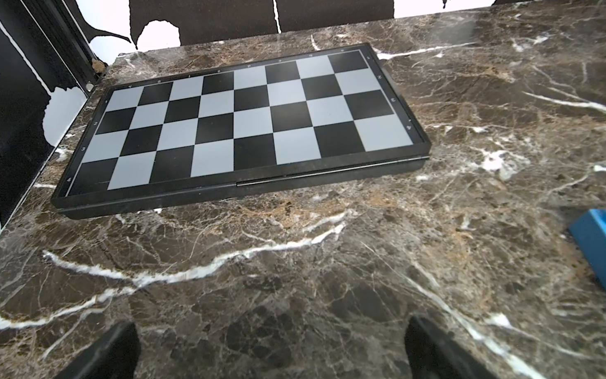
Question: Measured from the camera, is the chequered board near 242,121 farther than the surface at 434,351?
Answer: yep

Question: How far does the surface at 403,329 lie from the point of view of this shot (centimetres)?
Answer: 16.4 cm

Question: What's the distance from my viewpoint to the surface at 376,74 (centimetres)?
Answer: 25.5 cm

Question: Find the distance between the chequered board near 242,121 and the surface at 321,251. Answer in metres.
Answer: 0.115 m

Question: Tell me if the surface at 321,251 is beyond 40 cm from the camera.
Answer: nope

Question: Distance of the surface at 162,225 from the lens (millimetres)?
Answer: 203 mm

